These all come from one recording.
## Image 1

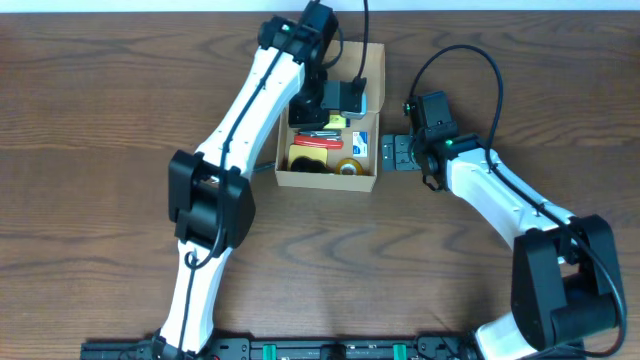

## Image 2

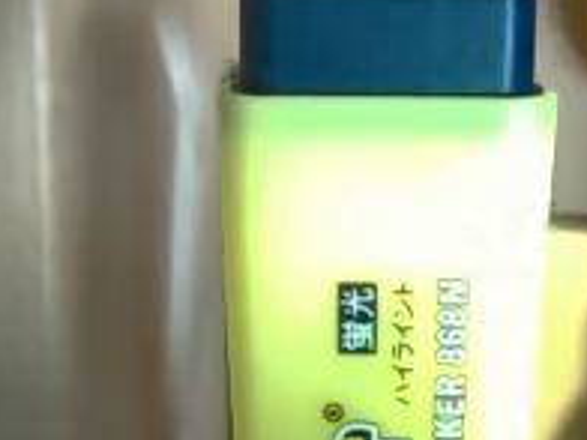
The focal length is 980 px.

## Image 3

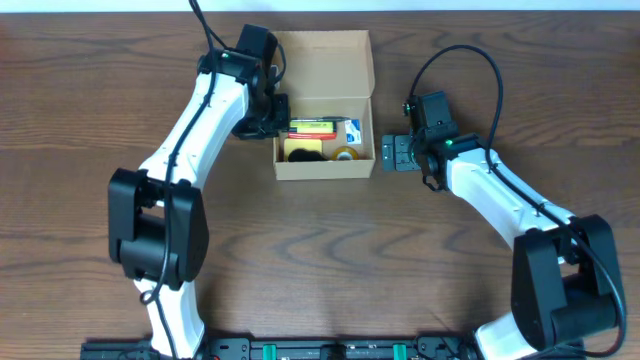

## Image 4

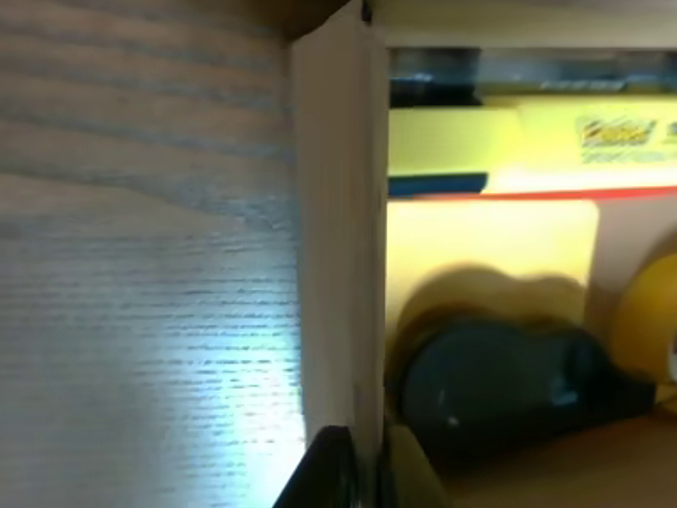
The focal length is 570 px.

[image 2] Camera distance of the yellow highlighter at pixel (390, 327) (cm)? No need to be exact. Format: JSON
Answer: {"estimate_cm": 7}
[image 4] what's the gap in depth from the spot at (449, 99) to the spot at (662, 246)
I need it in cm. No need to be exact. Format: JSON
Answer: {"estimate_cm": 4}
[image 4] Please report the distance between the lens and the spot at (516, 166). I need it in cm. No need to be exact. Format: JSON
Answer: {"estimate_cm": 16}
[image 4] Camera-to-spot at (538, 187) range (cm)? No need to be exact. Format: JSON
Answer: {"estimate_cm": 16}
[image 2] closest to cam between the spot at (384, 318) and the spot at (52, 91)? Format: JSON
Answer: {"estimate": "spot at (384, 318)"}
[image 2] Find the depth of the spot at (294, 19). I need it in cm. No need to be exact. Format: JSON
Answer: {"estimate_cm": 7}
